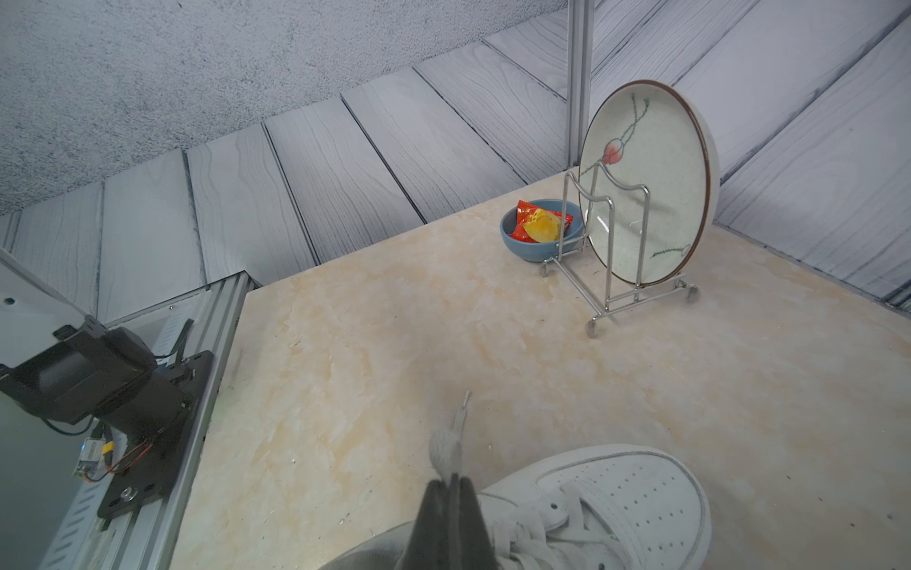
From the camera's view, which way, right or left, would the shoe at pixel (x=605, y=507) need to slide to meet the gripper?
left
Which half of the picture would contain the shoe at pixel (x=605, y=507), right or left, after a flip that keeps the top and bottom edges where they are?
left
